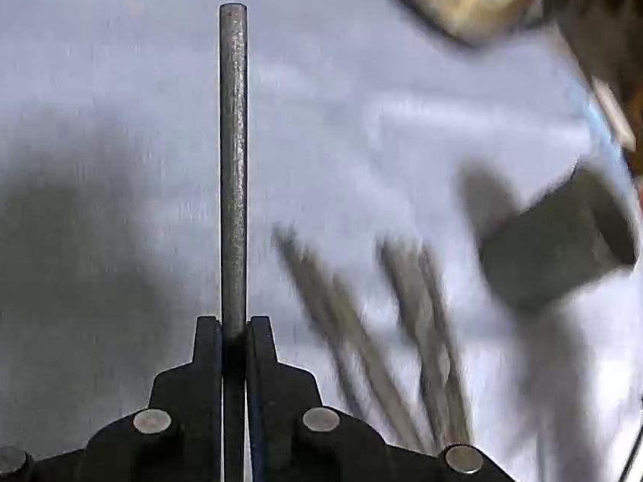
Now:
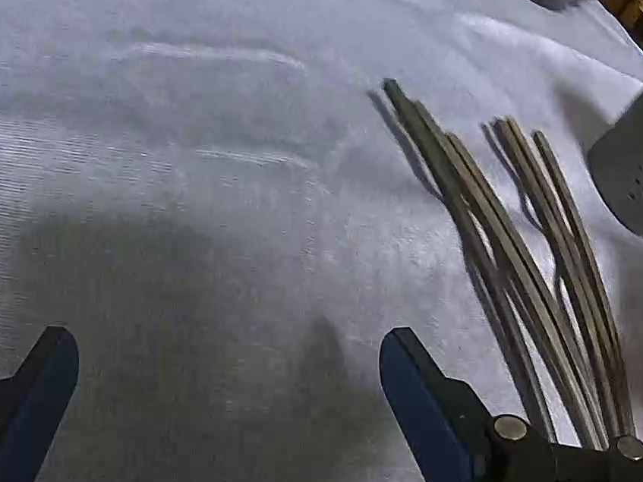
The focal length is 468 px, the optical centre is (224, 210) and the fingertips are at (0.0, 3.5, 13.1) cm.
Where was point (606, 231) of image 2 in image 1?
[490, 324]
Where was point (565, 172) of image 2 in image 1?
[450, 281]
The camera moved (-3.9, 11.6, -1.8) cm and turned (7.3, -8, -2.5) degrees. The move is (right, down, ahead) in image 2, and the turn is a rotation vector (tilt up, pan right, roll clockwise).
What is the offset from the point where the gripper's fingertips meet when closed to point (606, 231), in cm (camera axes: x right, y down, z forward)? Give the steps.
Match in image 1: (490, 324)
Lens distortion: too large to triangulate
Estimated depth ≈ 21.6 cm
Right of the camera ≈ 23.5 cm
Down from the camera ≈ 1.3 cm
Offset = (right, down, depth) - fingertips = (23.5, 1.3, 21.6) - (0.0, 3.5, 13.1) = (23.5, -2.2, 8.5) cm
If I closed now, would that point be between the fingertips? no
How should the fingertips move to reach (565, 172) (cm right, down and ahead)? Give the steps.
Match in image 1: (450, 281)
Lens distortion: too large to triangulate
Estimated depth ≈ 23.5 cm
Right of the camera ≈ 21.4 cm
Down from the camera ≈ -2.4 cm
Offset = (right, down, depth) - fingertips = (21.4, -2.4, 23.5) - (0.0, 3.5, 13.1) = (21.4, -5.9, 10.4) cm
If I closed now, would that point be between the fingertips? no
